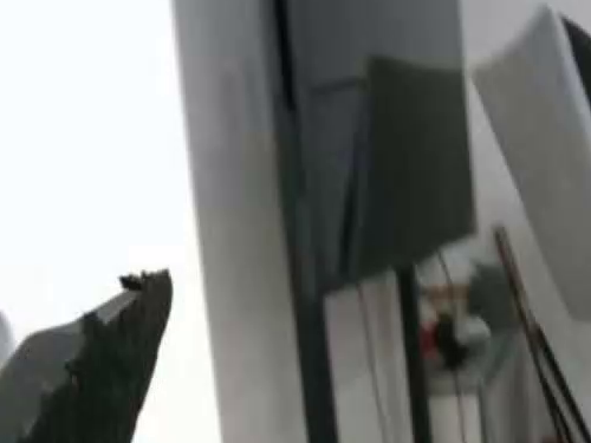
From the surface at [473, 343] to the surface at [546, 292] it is 82.2cm.
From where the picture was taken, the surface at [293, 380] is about 98.4cm away.
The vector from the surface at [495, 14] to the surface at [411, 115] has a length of 202.4cm.
